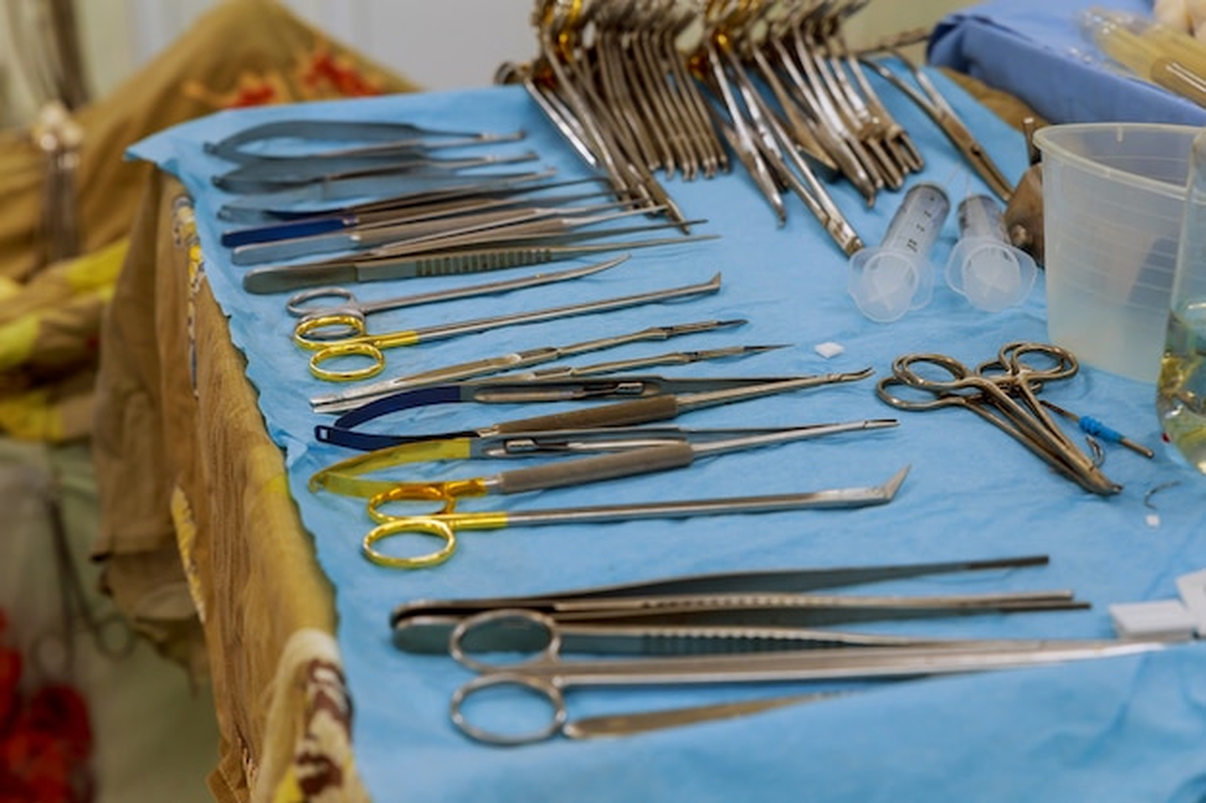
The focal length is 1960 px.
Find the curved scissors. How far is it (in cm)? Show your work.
Pixel: (602, 513)
Opposite edges: (367, 536), (902, 482)
Span in the image = √((902 − 367)² + (536 − 482)²) = 538 px
Physical span ≈ 18.1 cm
Distance = focal length × physical span ÷ span in the image = 1960 × 18.1 ÷ 538 = 65.9 cm
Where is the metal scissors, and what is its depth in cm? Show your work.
Pixel: (738, 669)
Opposite edges: (455, 692), (1166, 646)
Span in the image = √((1166 − 455)² + (692 − 646)²) = 712 px
Physical span ≈ 21.5 cm
Distance = focal length × physical span ÷ span in the image = 1960 × 21.5 ÷ 712 = 59.2 cm
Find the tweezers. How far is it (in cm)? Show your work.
Pixel: (731, 601)
Opposite edges: (390, 619), (1072, 595)
Span in the image = √((1072 − 390)² + (619 − 595)²) = 682 px
Physical span ≈ 21.3 cm
Distance = focal length × physical span ÷ span in the image = 1960 × 21.3 ÷ 682 = 61.2 cm
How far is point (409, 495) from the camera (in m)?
0.674
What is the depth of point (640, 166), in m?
0.983
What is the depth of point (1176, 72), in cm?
90.1
